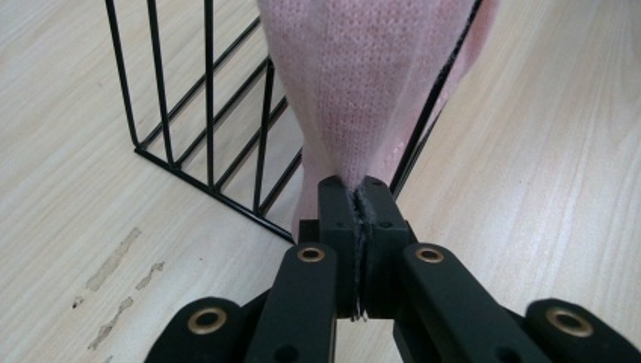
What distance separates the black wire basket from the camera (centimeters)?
~20.7 centimeters
